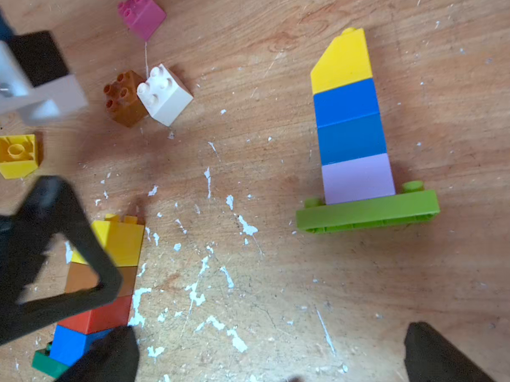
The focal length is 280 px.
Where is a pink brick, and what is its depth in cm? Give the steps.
Position in the image: (142, 13)
Edge pixels: (126, 1), (158, 26)
Span in the image = √((158 - 126)² + (26 - 1)²) = 41 px
Real span ≈ 3.6 cm
Distance from the camera = focal length · real span / span in the image = 280 · 3.6 / 41 = 24.6 cm
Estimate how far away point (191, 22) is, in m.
0.258
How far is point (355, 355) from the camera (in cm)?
14.9
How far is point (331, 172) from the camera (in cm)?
14.4
